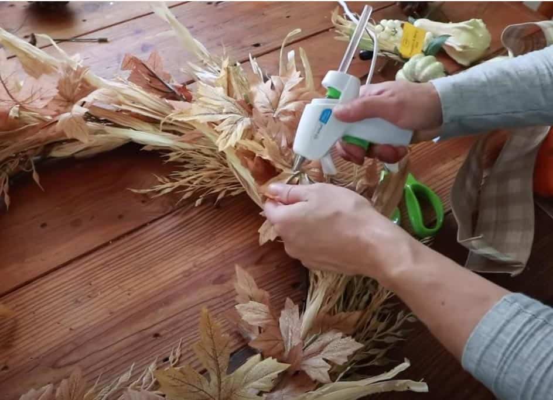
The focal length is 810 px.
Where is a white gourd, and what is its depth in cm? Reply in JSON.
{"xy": [460, 38], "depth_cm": 114.1}
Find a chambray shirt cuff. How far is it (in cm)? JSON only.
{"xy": [448, 107], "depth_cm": 87.5}
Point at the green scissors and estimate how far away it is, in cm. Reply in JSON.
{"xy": [415, 208], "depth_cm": 94.8}
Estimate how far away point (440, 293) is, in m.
0.72
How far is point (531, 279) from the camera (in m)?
0.93
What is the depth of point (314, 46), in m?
1.17
